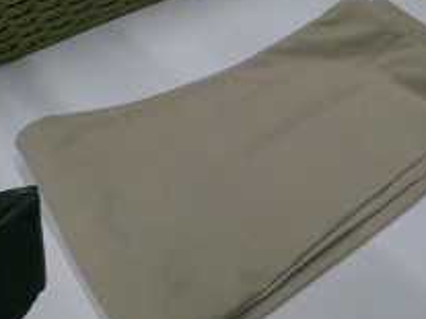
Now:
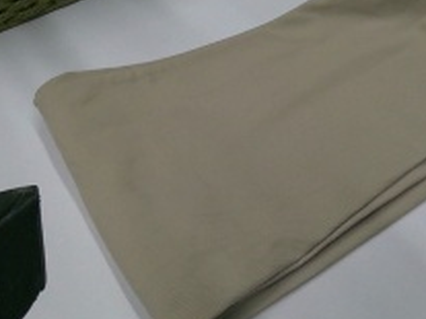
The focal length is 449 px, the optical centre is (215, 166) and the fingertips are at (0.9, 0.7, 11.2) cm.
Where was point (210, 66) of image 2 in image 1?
[183, 107]
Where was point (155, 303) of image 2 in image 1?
out of view
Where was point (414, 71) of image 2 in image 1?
[370, 109]
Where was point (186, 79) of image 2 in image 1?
[160, 120]
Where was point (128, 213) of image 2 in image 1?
[106, 249]
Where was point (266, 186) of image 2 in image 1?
[235, 221]
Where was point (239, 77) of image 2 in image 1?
[210, 117]
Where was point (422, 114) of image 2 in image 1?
[377, 150]
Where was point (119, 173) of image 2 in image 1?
[98, 212]
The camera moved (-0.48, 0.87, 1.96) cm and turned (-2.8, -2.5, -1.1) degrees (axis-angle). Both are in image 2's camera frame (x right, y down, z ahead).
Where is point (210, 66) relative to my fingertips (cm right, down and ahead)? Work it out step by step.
Match in image 1: (183, 107)
Lens distortion: small
With the camera's turn undone = (183, 107) rotated by (2.8, 2.5, 1.1) degrees = (204, 84)
Disparity in y = 84 - 66 = 18 px
Pixels from centre = 84 - 166 = -82 px
Depth = (focal length × move down - pixels from centre × move ahead) / disparity = (449 × 0.87 - (-82) × 1.96) / 18 = (390.63 - (-160.72)) / 18 = 551.35 / 18 = 30.6 cm
Right of the camera = (x - centre x) × depth / focal length = (210 - 215) × 30.6 / 449 = -0.3 cm
Down from the camera = (y - centre y) × depth / focal length = (66 - 166) × 30.6 / 449 = -6.8 cm
Offset = (right, down, depth) - fingertips = (-0.3, -6.8, 30.6) - (0.9, 0.7, 11.2) = (-1.2, -7.5, 19.4) cm
Is that point where the fingertips would close? no
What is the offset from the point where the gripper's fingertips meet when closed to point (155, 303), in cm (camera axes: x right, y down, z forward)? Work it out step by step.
Match in image 1: out of view, so can't triangulate
Estimated depth ≈ 19.9 cm
Right of the camera = (x - centre x) × depth / focal length = (155 - 215) × 19.9 / 449 = -2.7 cm
Down from the camera = (y - centre y) × depth / focal length = (303 - 166) × 19.9 / 449 = 6.1 cm
Offset = (right, down, depth) - fingertips = (-2.7, 6.1, 19.9) - (0.9, 0.7, 11.2) = (-3.6, 5.4, 8.7) cm
Is that point where the fingertips would close? no
